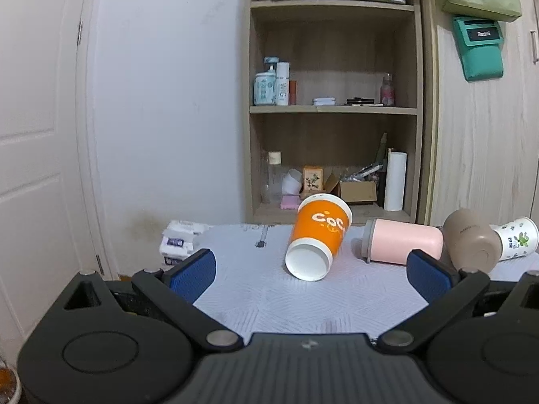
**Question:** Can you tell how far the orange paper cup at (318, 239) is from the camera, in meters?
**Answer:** 0.368 m

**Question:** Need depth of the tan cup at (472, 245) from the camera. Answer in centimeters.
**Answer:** 34.1 cm

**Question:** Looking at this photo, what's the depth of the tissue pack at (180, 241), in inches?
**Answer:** 36.5 in

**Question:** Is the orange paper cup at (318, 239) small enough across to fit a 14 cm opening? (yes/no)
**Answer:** yes

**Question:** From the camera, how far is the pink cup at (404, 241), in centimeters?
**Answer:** 39.0 cm

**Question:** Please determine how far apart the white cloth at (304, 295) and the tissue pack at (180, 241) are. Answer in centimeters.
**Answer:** 73.0 cm

